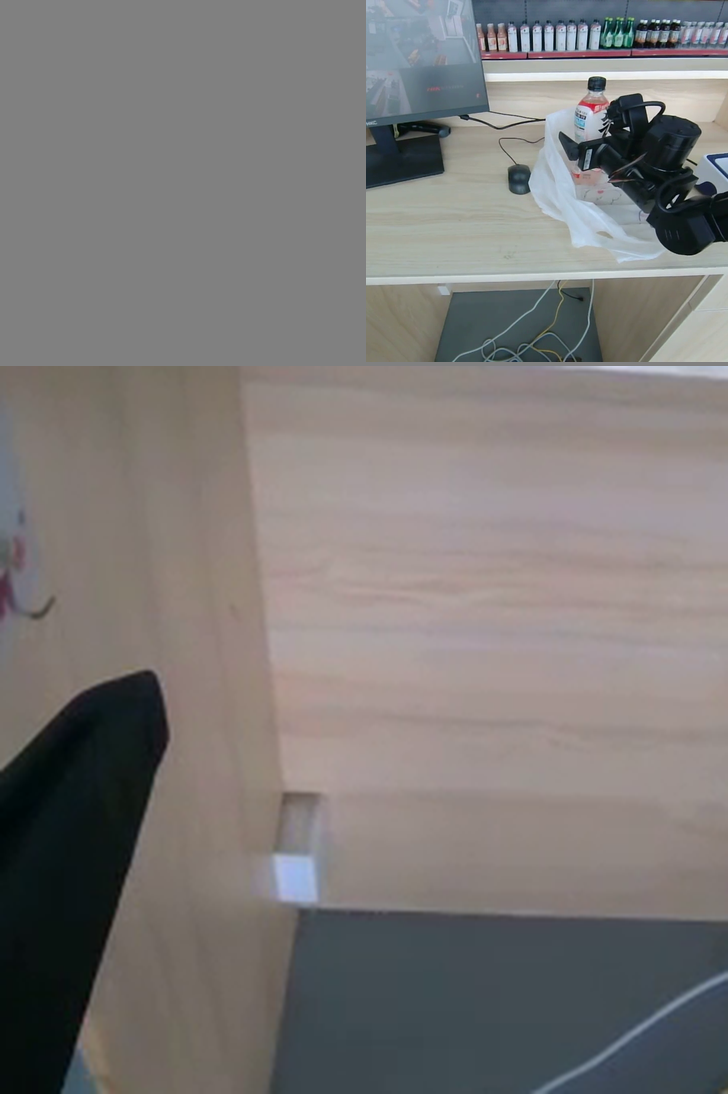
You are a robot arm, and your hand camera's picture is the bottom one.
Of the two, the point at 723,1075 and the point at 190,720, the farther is the point at 723,1075.
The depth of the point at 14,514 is 39.9 cm.
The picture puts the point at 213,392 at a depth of 71.4 cm.
